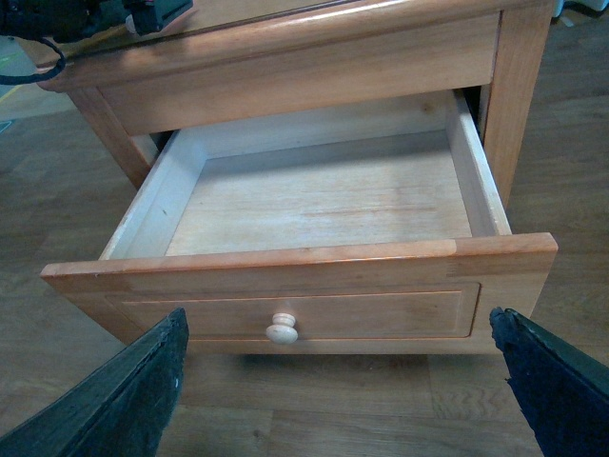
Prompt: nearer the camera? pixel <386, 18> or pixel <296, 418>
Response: pixel <386, 18>

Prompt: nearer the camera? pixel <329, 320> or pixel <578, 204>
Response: pixel <329, 320>

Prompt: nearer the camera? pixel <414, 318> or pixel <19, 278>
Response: pixel <414, 318>

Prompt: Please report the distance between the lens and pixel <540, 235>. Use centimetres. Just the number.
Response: 22.5

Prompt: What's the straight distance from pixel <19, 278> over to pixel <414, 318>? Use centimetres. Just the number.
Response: 106.4

